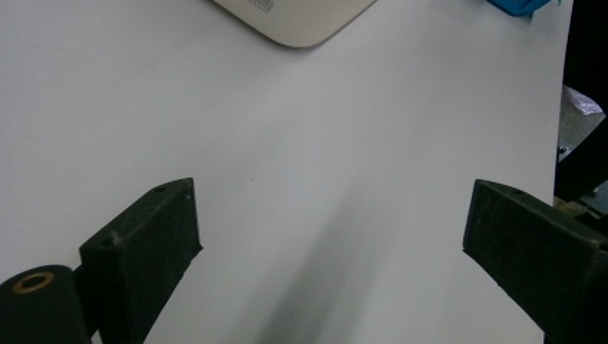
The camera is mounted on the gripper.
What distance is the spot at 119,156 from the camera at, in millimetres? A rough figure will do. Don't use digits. one hundred sixty-one millimetres
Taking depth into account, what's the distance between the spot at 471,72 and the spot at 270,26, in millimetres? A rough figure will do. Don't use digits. one hundred eighty-two millimetres
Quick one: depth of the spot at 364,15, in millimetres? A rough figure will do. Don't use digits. two hundred seventy-eight millimetres
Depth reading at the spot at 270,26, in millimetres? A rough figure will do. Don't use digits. two hundred fourteen millimetres
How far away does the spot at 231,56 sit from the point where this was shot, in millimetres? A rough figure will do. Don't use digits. two hundred fourteen millimetres
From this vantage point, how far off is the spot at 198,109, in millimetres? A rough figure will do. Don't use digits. one hundred eighty-six millimetres
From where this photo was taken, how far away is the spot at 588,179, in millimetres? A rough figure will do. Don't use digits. four hundred seventy-eight millimetres
